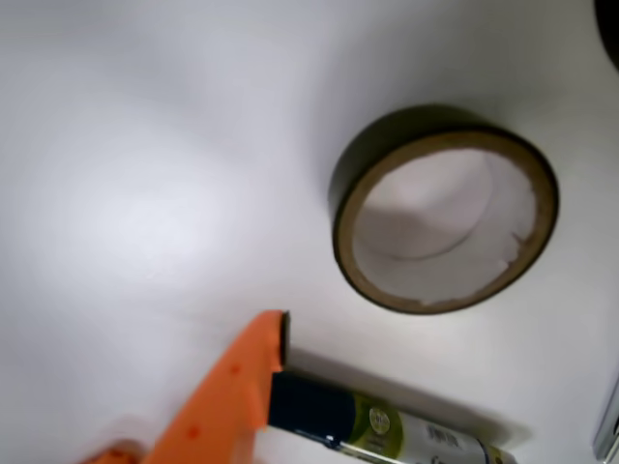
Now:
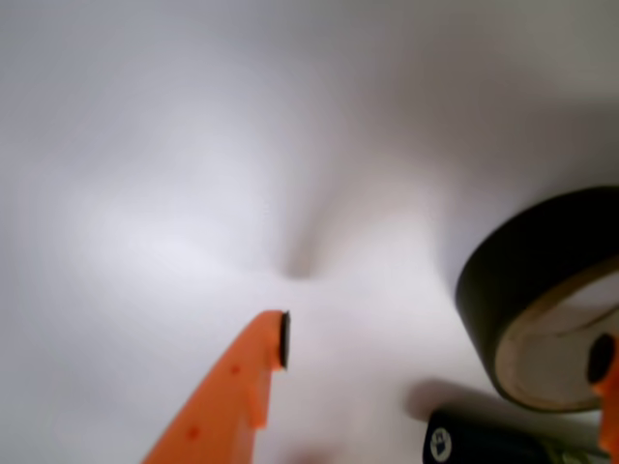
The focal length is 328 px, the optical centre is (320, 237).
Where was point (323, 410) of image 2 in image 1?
[161, 361]
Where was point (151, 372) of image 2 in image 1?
[1, 318]
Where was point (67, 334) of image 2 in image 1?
out of view
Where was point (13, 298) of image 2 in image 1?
out of view
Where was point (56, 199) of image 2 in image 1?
out of view
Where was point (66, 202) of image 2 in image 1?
out of view
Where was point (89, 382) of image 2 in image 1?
out of view
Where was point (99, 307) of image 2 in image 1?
out of view
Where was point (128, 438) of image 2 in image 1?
out of view
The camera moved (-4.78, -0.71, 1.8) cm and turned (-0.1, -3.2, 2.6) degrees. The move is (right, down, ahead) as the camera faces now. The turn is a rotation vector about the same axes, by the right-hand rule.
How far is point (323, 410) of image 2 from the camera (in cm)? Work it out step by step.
Match in image 1: (161, 361)
Lens distortion: small
Corrected for the turn = (161, 361) rotated by (0.1, 3.2, -2.6) degrees = (189, 364)
Disparity in x = 189 - 323 = -134 px
Pixels from centre = 189 - 320 = -131 px
Depth = (focal length * move right - pixels from centre * move ahead) / disparity = (328 * (-4.78) - (-131) * 1.8) / (-134) = (-1567.84 - (-235.8)) / (-134) = -1332.04 / (-134) = 9.9 cm
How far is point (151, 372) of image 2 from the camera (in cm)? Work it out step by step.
Match in image 1: (1, 318)
Lens distortion: small
Corrected for the turn = (1, 318) rotated by (0.1, 3.2, -2.6) degrees = (39, 327)
Disparity in x = 39 - 151 = -112 px
Pixels from centre = 39 - 320 = -281 px
Depth = (focal length * move right - pixels from centre * move ahead) / disparity = (328 * (-4.78) - (-281) * 1.8) / (-112) = (-1567.84 - (-505.8)) / (-112) = -1062.04 / (-112) = 9.5 cm
